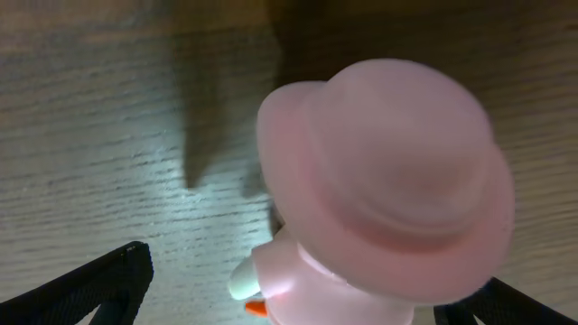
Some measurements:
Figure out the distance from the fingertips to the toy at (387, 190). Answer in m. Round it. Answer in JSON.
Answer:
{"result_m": 0.04}
